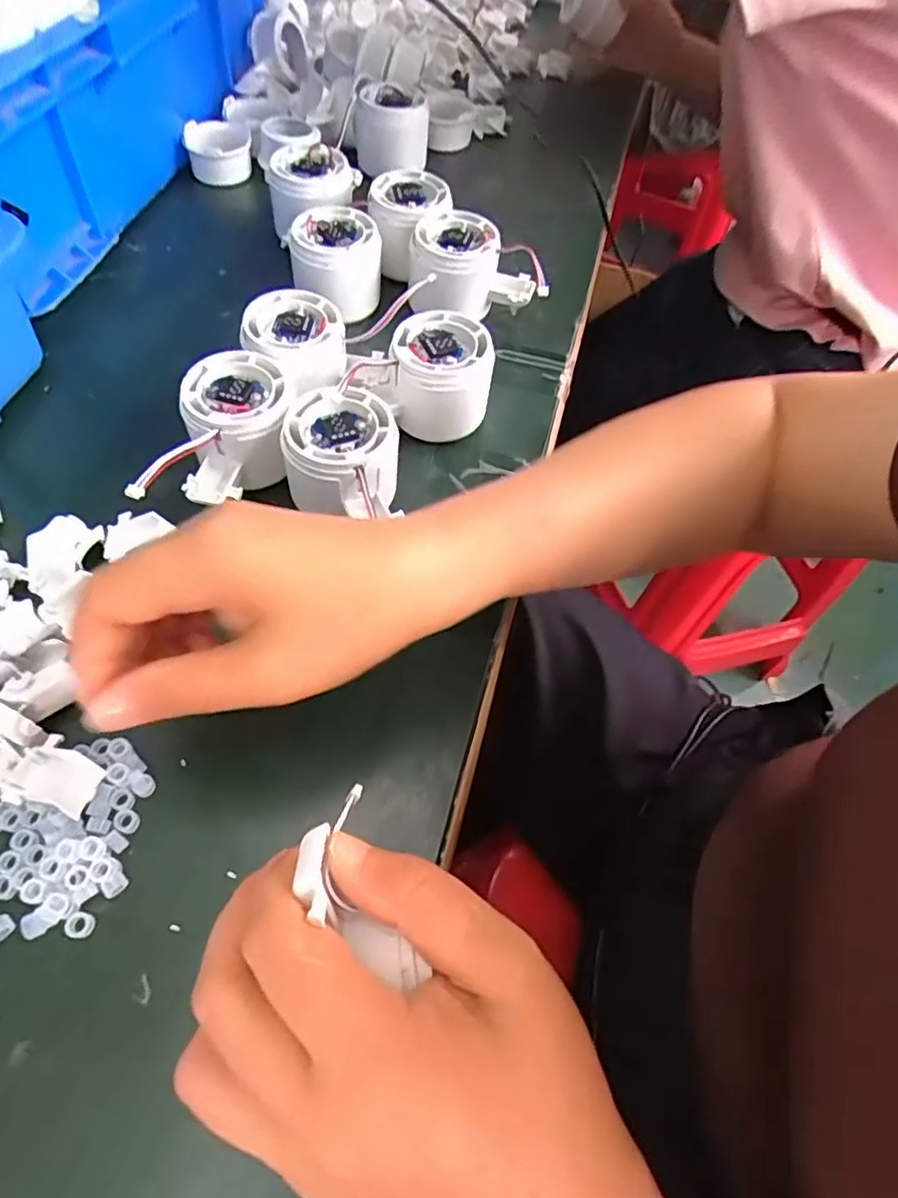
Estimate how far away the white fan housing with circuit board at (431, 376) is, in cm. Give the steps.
Endpoints: (348, 376), (493, 376)
Real size ≈ 8.3 cm
Apparent size = 493 - 348 = 145 px
Focal length ≈ 630 px
Distance = focal length * real size / apparent size = 630 * 8.3 / 145 = 36.1 cm
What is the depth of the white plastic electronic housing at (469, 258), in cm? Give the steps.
Endpoints: (408, 268), (541, 268)
Real size ≈ 8.7 cm
Apparent size = 541 - 408 = 133 px
Distance = focal length * real size / apparent size = 630 * 8.7 / 133 = 41.2 cm
